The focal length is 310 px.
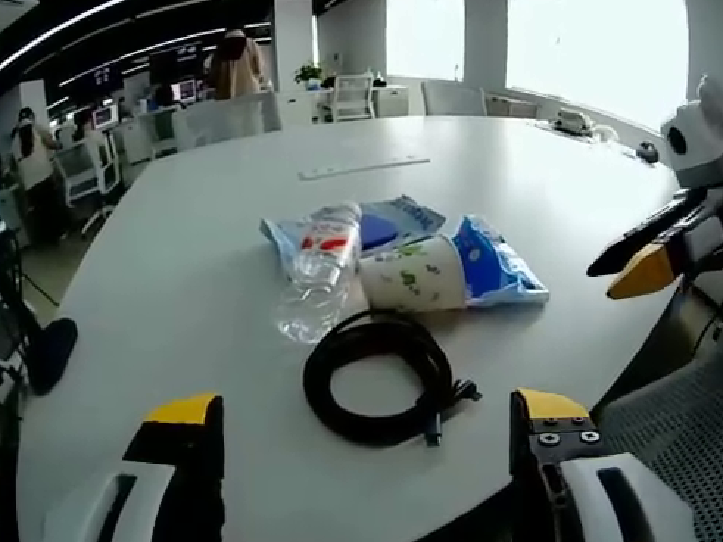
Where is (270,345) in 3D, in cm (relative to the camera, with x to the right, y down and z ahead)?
(-7.9, 6.5, 25.8)

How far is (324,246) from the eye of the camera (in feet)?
0.909

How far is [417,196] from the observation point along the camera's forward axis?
0.505 m

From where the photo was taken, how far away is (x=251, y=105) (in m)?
1.055

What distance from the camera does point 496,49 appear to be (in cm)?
226.7

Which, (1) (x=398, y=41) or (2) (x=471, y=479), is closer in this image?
(2) (x=471, y=479)

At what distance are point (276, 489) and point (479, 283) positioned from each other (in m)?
0.262

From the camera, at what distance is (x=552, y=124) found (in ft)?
4.521

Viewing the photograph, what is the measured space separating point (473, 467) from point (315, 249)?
0.216 metres

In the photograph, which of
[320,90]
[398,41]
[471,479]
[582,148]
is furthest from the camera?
[398,41]

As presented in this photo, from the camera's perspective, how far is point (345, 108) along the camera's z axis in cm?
314.2

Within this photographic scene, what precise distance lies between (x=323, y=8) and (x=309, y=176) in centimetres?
674.7

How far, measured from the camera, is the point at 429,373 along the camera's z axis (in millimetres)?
219

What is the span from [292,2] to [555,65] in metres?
4.839

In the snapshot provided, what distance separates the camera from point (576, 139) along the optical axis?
1.113 metres

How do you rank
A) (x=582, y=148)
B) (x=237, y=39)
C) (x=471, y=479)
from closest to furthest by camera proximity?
(x=471, y=479), (x=582, y=148), (x=237, y=39)

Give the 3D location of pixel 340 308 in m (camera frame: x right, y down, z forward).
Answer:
(-0.019, 0.035, 0.288)

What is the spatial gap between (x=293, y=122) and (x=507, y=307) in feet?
10.898

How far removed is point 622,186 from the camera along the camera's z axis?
0.612 meters

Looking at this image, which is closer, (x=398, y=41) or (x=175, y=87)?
(x=175, y=87)

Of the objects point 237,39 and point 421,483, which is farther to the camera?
point 237,39

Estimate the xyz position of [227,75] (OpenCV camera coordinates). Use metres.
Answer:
(-1.173, -1.674, 2.130)

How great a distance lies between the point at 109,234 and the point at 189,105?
9.972ft
